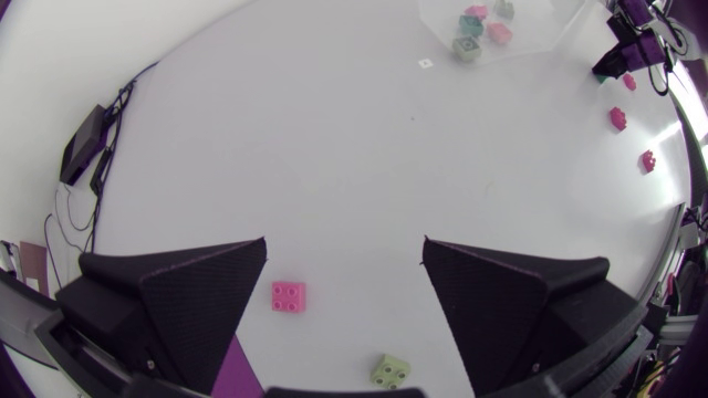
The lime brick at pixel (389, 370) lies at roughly 0.191 m from the camera.
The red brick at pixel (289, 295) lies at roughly 0.229 m from the camera.
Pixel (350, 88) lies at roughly 0.317 m from the camera.
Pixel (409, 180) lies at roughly 0.268 m from the camera.
